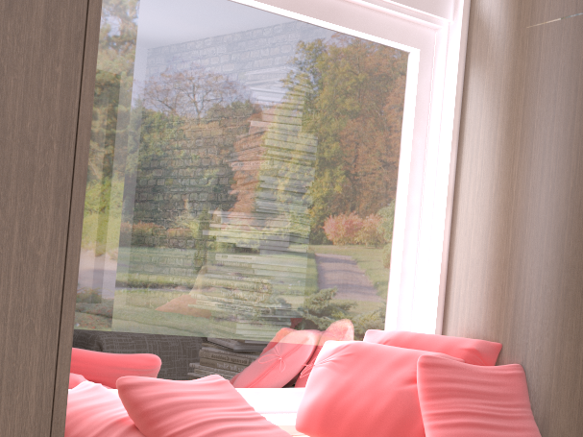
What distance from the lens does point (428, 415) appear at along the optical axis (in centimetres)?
223

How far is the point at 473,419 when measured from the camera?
221 cm

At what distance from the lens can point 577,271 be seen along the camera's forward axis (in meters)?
2.31

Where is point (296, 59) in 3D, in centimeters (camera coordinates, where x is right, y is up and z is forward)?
(2, 48, 260)

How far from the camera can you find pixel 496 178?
261 cm

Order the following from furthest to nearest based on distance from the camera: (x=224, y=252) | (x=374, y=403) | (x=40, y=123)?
1. (x=224, y=252)
2. (x=374, y=403)
3. (x=40, y=123)

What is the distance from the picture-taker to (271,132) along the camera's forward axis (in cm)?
255

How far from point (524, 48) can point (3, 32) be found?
5.40 ft

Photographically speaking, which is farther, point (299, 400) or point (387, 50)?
point (387, 50)

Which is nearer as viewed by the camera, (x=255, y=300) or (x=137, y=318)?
(x=137, y=318)

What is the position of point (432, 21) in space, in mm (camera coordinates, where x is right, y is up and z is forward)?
(461, 640, 2801)

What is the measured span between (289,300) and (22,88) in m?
1.29

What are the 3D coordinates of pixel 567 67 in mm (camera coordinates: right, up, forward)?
(789, 431, 2429)

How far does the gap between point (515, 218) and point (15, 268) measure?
157 centimetres

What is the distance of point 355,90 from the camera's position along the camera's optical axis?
8.89 ft

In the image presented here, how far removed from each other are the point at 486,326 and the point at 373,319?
1.23ft

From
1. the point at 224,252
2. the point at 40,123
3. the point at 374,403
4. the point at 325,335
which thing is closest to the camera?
the point at 40,123

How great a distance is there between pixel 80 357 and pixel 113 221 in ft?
1.21

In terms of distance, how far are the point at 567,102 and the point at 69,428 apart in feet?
5.23

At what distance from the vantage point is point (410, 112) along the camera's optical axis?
2830mm

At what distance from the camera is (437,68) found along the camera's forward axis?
2.84 metres

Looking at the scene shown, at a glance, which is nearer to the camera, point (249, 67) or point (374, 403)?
point (374, 403)

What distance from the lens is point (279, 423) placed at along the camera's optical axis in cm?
245
